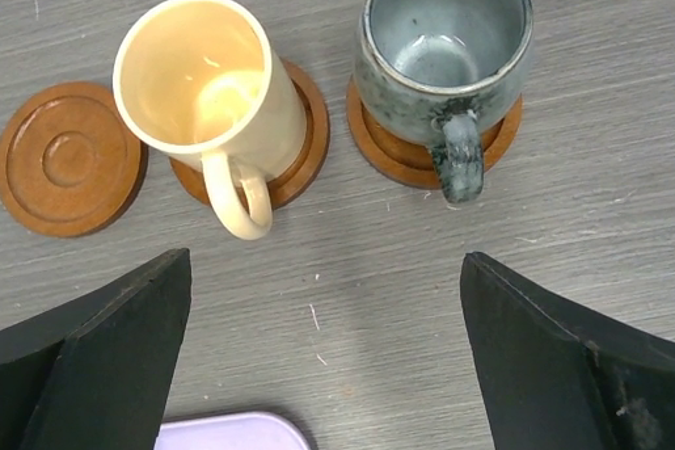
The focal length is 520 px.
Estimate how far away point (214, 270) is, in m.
0.335
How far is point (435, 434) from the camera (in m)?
0.302
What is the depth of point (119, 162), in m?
0.346
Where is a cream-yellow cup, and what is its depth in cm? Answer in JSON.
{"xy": [205, 91], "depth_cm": 33.3}
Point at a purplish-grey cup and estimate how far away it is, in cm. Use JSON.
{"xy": [444, 45], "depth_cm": 32.0}
